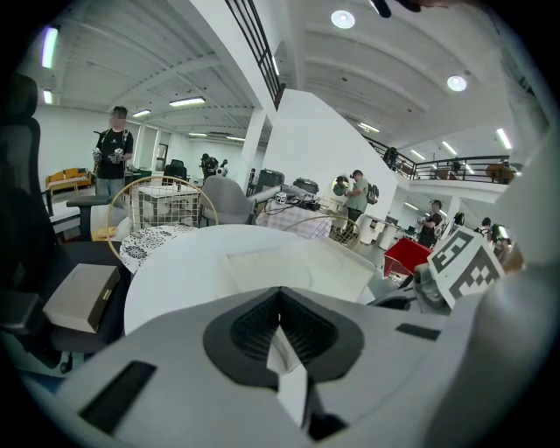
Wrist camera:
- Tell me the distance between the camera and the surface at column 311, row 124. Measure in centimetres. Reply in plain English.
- In camera coordinates, the surface at column 311, row 124 has a depth of 310cm.
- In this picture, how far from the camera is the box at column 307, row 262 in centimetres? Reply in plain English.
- The box at column 307, row 262 sits 21cm from the camera.
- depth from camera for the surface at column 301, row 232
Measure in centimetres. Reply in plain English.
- The picture puts the surface at column 301, row 232 at a depth of 122cm.
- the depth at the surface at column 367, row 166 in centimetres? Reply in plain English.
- The camera's distance to the surface at column 367, row 166 comes out to 318cm.
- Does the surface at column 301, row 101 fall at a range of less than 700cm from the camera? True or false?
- true
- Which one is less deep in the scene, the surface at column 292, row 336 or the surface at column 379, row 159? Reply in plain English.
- Of the surface at column 292, row 336 and the surface at column 379, row 159, the camera is closer to the surface at column 292, row 336.
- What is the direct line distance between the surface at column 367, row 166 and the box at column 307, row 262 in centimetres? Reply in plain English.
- The surface at column 367, row 166 and the box at column 307, row 262 are 419cm apart.
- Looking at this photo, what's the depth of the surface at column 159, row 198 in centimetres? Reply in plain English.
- The camera sees the surface at column 159, row 198 at a depth of 108cm.
